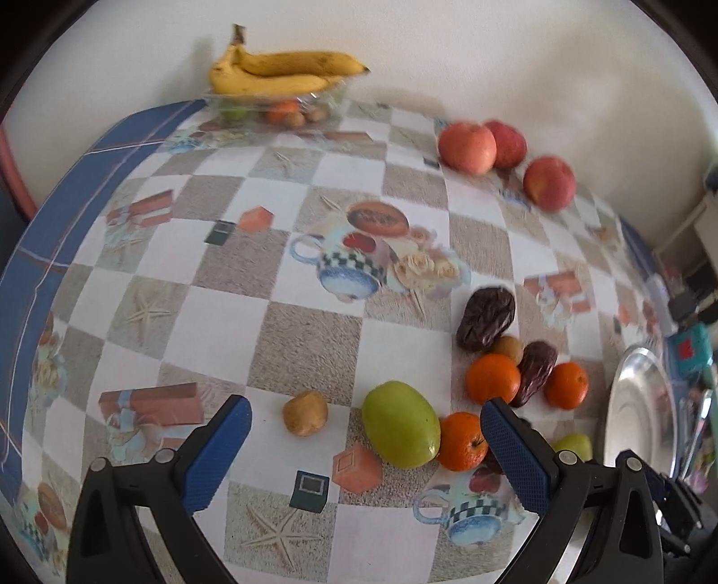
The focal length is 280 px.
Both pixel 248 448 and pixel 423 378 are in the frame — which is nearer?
pixel 248 448

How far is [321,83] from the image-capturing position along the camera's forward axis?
0.243 m

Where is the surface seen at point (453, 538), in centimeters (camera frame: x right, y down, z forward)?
(5.9, 14.6, 13.0)

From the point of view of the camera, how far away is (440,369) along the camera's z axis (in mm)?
182

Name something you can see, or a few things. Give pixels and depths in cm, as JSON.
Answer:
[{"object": "orange mandarin", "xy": [462, 441], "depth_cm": 13.6}, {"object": "green mango", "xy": [400, 423], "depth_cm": 13.2}, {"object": "checked tablecloth", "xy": [305, 342], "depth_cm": 17.5}, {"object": "small brown nut-like fruit", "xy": [305, 412], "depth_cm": 13.8}]

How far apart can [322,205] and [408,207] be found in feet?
0.254

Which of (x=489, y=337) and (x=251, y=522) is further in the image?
(x=489, y=337)

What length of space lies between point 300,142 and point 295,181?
0.079 meters

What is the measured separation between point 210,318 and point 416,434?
0.150m

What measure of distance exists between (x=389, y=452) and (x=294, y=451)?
0.056m

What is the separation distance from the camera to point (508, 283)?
0.730 ft

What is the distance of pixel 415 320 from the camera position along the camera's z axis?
0.639 feet

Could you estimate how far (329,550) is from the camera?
120 mm

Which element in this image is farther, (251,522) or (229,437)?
(251,522)

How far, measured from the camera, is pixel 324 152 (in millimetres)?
260

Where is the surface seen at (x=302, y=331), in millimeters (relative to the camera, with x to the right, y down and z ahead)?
(-40, 10, 178)

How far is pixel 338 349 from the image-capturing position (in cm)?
17.7

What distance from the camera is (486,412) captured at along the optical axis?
0.322ft
